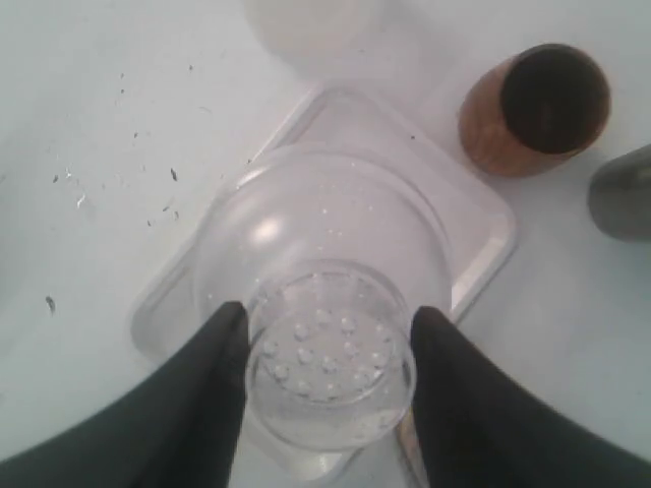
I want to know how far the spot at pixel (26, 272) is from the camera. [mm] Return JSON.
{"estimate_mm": 332}
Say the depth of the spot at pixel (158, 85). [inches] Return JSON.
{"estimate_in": 13.5}
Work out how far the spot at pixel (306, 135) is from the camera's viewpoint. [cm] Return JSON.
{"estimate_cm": 34.5}
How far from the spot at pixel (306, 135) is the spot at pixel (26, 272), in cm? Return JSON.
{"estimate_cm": 20.6}
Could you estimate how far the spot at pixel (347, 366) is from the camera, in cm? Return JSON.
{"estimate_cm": 8.9}
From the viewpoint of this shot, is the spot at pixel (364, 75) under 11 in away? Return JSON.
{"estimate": false}
